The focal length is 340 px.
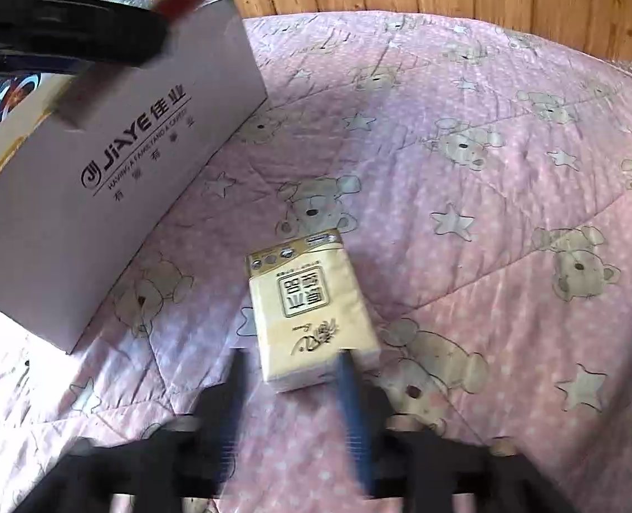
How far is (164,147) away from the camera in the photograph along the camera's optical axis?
23.0 cm

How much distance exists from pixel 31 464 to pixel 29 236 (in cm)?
16.2

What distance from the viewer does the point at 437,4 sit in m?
0.40

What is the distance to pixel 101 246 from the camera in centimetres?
20.5

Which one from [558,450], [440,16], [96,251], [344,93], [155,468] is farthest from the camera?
[440,16]

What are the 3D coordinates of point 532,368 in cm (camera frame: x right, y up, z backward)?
(11.0, -5.4, -14.1)

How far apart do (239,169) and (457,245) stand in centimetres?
17.4

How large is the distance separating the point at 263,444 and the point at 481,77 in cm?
37.4

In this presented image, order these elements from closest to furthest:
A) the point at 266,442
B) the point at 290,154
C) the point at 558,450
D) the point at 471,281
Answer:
the point at 558,450 < the point at 266,442 < the point at 471,281 < the point at 290,154

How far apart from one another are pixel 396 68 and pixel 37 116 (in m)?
0.41

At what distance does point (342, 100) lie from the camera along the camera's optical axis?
0.30 meters

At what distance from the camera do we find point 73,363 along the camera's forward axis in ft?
0.61

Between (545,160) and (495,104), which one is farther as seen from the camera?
(495,104)

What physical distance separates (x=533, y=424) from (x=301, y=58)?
427mm

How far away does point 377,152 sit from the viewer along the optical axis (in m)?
0.25

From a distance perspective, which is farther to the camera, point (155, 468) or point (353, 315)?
point (353, 315)

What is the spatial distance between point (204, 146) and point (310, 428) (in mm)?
230

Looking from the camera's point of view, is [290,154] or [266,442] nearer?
[266,442]

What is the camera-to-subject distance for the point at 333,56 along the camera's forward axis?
14.35 inches

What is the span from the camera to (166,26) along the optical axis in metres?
0.08

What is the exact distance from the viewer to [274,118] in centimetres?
30.0

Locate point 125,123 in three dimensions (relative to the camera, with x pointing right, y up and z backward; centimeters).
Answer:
(-12.5, 9.1, -19.1)

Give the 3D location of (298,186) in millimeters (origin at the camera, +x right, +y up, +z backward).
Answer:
(-12, 50, -241)
